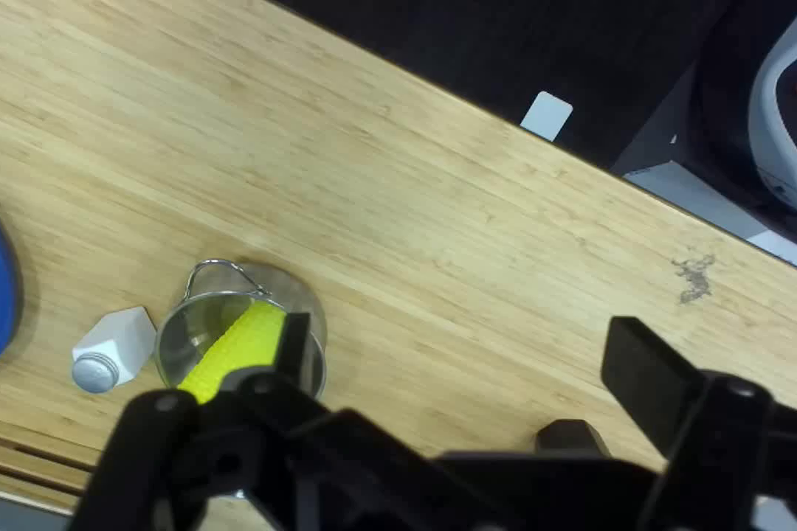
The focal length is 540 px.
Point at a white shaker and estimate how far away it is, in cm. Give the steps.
Position in the image: (113, 349)
Edge pixels: (80, 387), (147, 316)
Apparent size = sqrt((147 - 80)^2 + (387 - 316)^2) = 98 px
True size ≈ 6.9 cm
Distance from the camera = focal length * true size / apparent size = 540 * 6.9 / 98 = 38.0 cm
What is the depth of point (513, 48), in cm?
111.6
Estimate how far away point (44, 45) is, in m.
0.341
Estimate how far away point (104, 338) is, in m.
0.387
